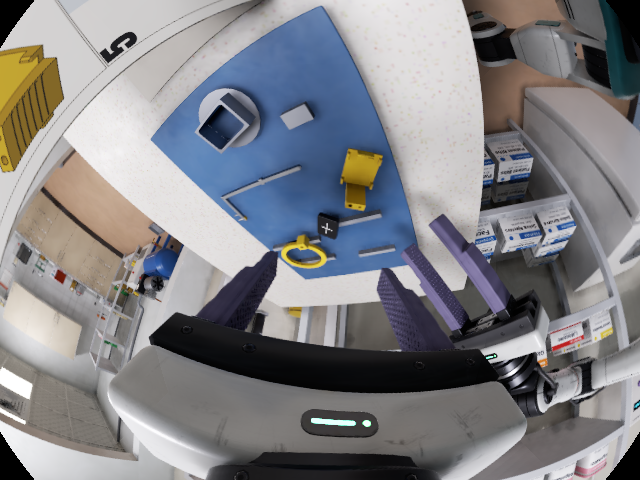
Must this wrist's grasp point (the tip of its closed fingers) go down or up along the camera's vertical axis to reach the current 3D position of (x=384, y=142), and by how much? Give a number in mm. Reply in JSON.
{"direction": "up", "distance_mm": 131}

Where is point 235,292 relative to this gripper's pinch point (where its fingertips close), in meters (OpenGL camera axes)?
(-0.055, 0.000, 0.088)

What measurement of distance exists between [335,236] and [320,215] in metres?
0.04

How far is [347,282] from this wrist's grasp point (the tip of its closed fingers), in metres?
0.34

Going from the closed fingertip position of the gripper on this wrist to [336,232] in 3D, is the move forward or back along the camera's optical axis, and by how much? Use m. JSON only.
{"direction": "forward", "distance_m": 0.115}

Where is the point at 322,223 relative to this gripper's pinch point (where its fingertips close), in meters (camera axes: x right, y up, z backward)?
(-0.004, 0.053, -0.112)

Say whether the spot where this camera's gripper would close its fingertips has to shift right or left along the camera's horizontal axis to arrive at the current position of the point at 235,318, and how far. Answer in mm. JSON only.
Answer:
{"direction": "left", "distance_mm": 50}

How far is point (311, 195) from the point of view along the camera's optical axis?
289 millimetres

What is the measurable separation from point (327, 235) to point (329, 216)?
3.8 centimetres

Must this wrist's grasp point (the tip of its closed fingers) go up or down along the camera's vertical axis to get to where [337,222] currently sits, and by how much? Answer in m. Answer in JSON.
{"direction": "up", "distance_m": 0.053}

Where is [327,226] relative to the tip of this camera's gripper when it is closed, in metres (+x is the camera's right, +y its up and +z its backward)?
(0.003, 0.049, -0.113)

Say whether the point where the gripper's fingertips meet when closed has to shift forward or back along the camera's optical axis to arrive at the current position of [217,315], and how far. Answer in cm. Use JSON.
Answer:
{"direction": "back", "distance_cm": 11.2}

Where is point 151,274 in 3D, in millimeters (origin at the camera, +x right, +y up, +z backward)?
(-1762, -361, -1873)

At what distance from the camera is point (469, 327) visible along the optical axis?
22.0 cm

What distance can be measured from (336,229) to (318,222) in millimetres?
28

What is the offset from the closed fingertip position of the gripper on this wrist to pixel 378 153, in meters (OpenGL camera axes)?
(0.055, 0.123, -0.018)

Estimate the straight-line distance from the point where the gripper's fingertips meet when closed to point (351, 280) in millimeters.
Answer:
326

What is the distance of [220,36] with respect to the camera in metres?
0.13

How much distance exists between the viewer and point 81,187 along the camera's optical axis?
1.52 m

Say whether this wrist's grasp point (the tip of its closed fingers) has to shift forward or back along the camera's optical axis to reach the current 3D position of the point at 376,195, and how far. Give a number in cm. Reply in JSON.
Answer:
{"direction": "forward", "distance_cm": 7.0}
